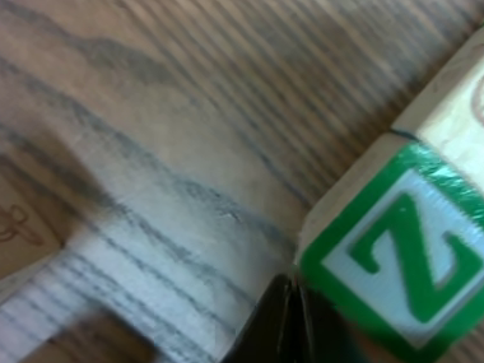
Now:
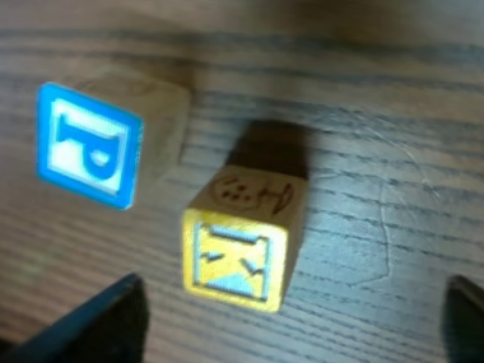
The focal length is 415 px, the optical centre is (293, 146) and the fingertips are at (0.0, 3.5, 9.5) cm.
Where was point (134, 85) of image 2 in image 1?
out of view
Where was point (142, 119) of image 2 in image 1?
out of view
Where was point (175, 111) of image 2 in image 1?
[22, 271]
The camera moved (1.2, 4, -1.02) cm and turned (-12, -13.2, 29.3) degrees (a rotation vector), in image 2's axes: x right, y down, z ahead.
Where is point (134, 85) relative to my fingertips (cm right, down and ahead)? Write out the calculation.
Match in image 1: out of view, so can't triangulate
Depth ≈ 12.0 cm
Right of the camera = (x - centre x) × depth / focal length = (134 - 293) × 12.0 / 415 = -4.6 cm
Down from the camera = (y - centre y) × depth / focal length = (85 - 146) × 12.0 / 415 = -1.8 cm
From the fingertips = (right, down, depth) - fingertips = (-4.6, -1.8, 12.0) - (0.0, 3.5, 9.5) = (-4.6, -5.3, 2.5) cm
Is that point where the fingertips would close? no
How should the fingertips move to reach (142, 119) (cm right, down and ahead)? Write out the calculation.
Match in image 1: out of view, so can't triangulate
Depth ≈ 10.6 cm
Right of the camera = (x - centre x) × depth / focal length = (142 - 293) × 10.6 / 415 = -3.9 cm
Down from the camera = (y - centre y) × depth / focal length = (119 - 146) × 10.6 / 415 = -0.7 cm
From the fingertips = (right, down, depth) - fingertips = (-3.9, -0.7, 10.6) - (0.0, 3.5, 9.5) = (-3.9, -4.2, 1.1) cm
Is that point where the fingertips would close? no
